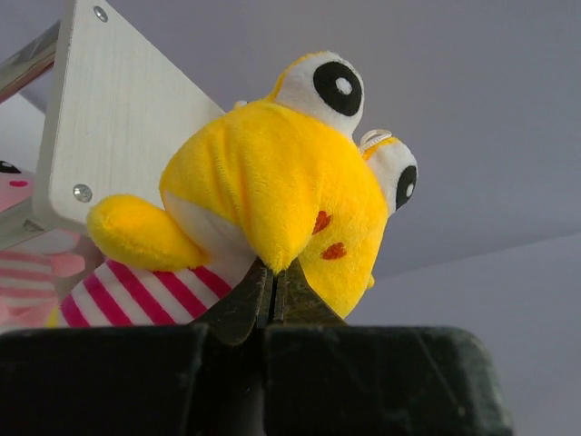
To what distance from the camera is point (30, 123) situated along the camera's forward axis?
0.562 meters

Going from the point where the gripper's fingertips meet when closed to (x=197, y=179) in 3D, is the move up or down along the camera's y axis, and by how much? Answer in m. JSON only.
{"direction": "up", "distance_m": 0.032}

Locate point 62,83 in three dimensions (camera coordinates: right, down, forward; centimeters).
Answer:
(-15.2, -9.2, 23.1)

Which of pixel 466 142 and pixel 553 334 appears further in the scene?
pixel 553 334

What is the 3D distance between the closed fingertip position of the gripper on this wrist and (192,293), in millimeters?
37

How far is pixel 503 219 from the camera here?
0.829 m

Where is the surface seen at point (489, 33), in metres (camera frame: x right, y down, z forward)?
(0.280, -0.271, 0.501)

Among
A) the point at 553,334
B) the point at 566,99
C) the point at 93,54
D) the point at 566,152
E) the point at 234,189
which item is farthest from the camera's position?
the point at 553,334

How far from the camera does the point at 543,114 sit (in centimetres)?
60.1

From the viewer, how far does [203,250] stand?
139 millimetres

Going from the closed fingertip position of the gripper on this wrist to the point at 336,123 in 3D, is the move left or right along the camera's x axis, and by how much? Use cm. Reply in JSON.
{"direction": "right", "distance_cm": 2.3}

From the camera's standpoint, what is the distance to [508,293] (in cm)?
84.6

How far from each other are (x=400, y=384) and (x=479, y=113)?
68.2 centimetres

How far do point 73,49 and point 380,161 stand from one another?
0.747 feet

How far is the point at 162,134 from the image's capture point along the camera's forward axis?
0.304m

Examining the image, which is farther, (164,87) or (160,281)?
(164,87)

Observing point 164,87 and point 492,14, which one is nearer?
point 164,87

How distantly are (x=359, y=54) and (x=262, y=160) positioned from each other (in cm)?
47.4

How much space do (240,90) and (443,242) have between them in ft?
2.047

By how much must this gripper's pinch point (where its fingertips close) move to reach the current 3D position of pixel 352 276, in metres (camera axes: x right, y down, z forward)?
(0.033, 0.008, 0.011)

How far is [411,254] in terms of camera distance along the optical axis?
3.088 feet

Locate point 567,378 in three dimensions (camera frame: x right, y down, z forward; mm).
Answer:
(572, 323, 732)

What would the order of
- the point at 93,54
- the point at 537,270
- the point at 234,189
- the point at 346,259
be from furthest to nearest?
the point at 537,270 → the point at 93,54 → the point at 346,259 → the point at 234,189

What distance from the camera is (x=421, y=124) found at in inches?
24.57

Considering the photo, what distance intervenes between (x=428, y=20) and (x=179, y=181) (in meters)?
0.502

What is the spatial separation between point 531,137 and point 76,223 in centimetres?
72.6

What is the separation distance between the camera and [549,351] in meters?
0.764
